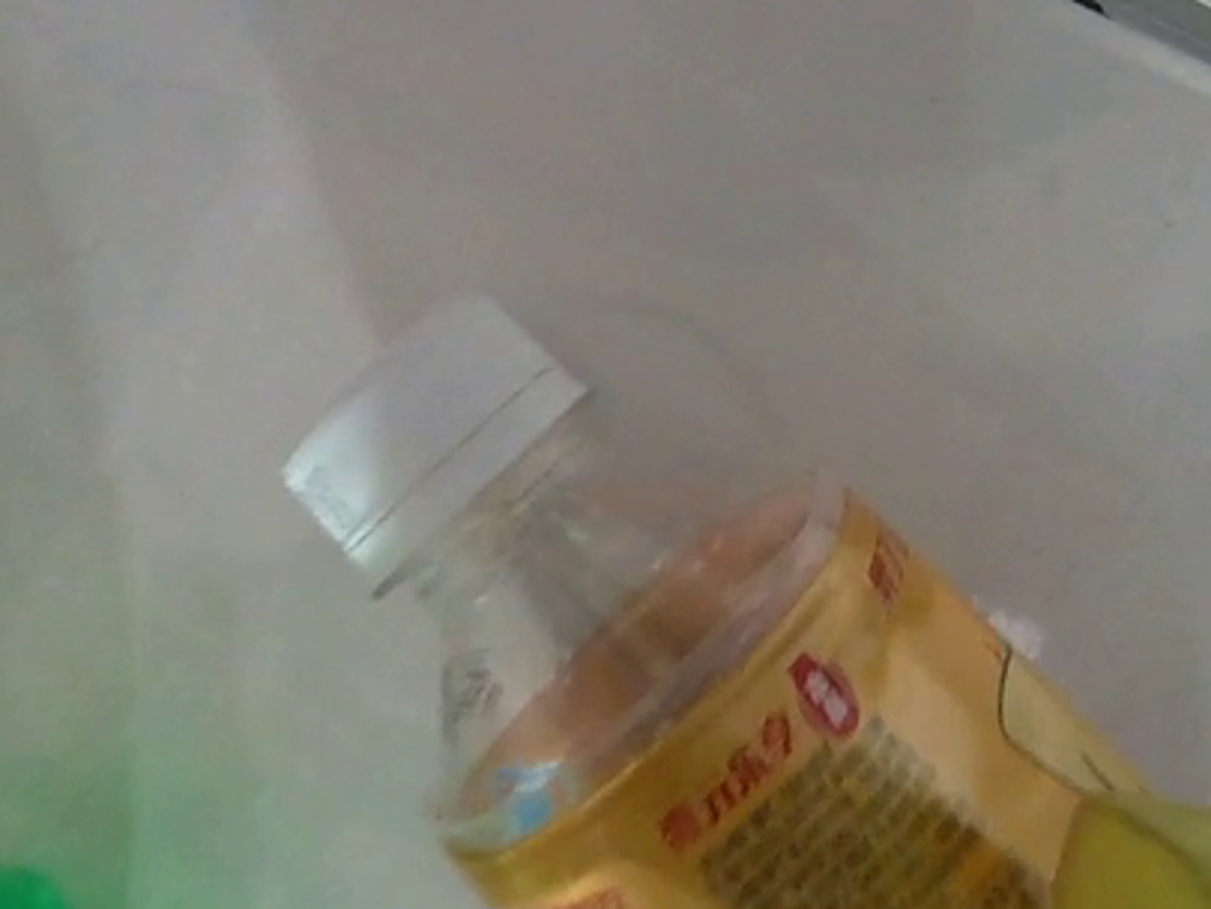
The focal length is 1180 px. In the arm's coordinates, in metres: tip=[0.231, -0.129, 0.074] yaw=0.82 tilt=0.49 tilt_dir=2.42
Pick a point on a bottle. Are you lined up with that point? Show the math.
Bottle: pixel (757, 787)
Going straight down, the gripper lands at: (487, 803)
Offset right in the image ≈ 0.023 m
Offset up in the image ≈ 0.003 m
Image right, in the arm's axes = (cos(yaw), sin(yaw)) = (cos(0.82), sin(0.82)) = (0.682, 0.731)
Image up, in the arm's axes = (-sin(yaw), cos(yaw)) = (-0.731, 0.682)
Move = offset right · image right + offset up · image up = 0.023 · (0.682, 0.731) + 0.003 · (-0.731, 0.682) = (0.013, 0.019) m
New position = tip + move = (0.231, -0.129) + (0.013, 0.019) = (0.244, -0.110) m
Length of the move = √(0.013² + 0.019²) = 0.023 m
Lined up (within 0.02 m)? 0.023 ≥ 0.02, so no
